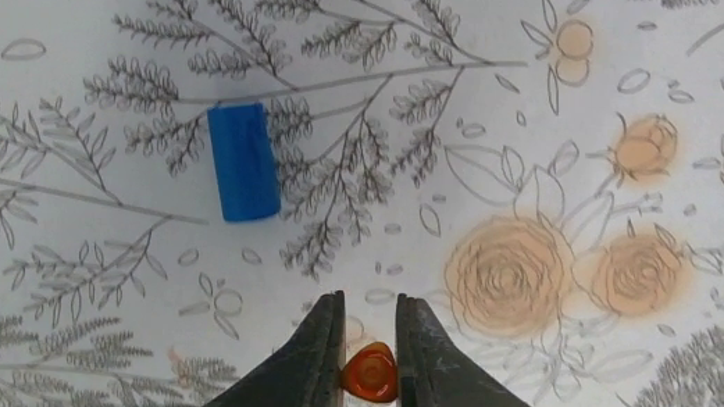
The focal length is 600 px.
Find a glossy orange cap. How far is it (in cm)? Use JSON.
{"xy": [370, 375], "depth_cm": 12.1}
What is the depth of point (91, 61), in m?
0.16
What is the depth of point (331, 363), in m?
0.10
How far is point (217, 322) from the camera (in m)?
0.18
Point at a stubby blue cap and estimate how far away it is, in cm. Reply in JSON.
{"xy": [243, 160], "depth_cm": 15.7}
